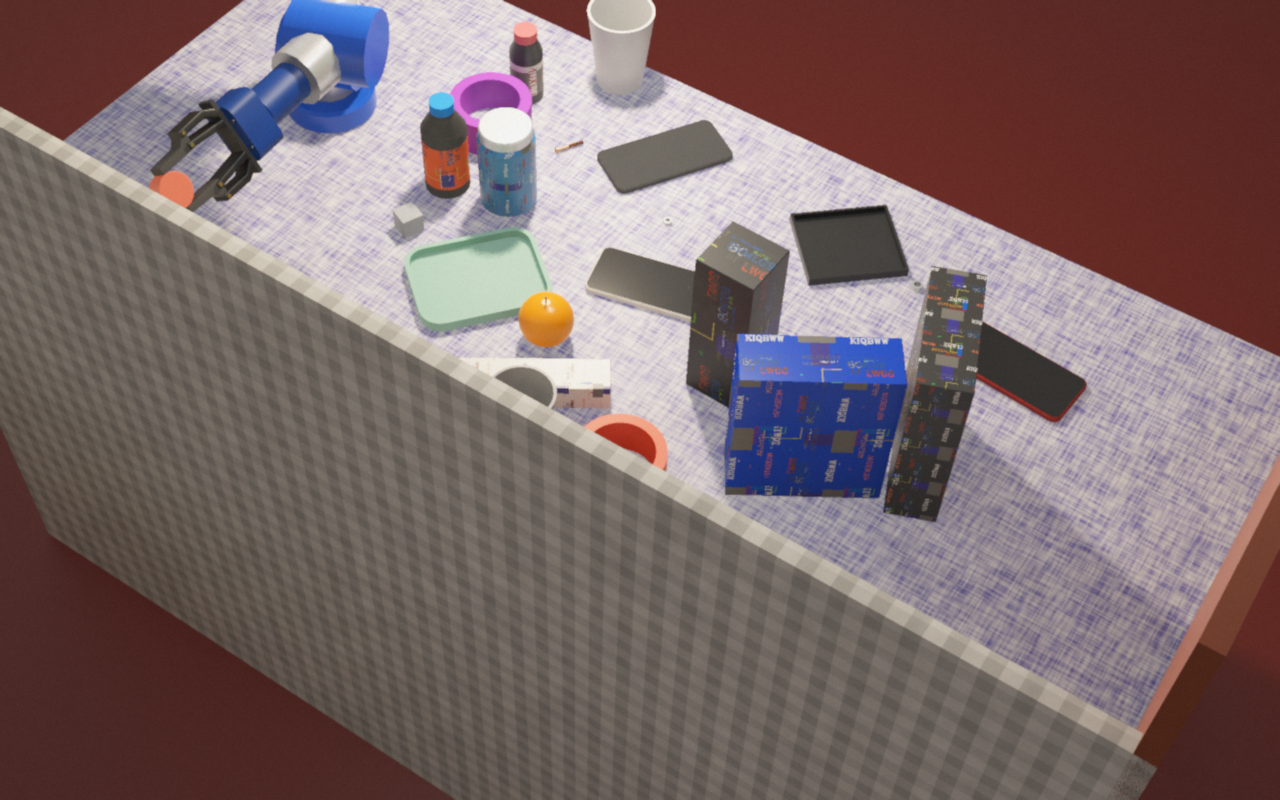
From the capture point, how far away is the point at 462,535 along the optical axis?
167.3cm

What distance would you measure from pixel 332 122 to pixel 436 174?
0.176 meters

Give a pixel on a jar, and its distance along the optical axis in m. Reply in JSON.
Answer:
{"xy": [507, 162], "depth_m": 1.960}

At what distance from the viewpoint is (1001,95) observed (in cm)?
313.0

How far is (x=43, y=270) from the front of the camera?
1824 millimetres

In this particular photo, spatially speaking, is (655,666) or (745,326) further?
(745,326)

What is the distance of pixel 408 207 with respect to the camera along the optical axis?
2007mm

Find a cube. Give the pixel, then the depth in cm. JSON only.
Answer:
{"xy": [408, 220], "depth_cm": 199.4}

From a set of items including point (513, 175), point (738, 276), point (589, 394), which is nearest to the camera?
point (738, 276)

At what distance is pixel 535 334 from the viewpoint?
73.91 inches

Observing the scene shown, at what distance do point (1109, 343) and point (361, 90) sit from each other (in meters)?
0.972

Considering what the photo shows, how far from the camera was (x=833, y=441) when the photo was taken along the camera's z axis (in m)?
1.716

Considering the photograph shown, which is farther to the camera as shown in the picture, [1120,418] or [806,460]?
[1120,418]

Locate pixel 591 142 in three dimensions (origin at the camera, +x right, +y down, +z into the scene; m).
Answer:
(-0.062, -0.327, 2.124)

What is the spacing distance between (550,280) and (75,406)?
24.11 inches

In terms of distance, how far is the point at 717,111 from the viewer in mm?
2166

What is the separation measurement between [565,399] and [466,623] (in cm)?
26.7

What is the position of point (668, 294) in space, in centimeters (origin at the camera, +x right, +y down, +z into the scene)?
(3.3, -12.3, 195.8)

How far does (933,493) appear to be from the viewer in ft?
5.710
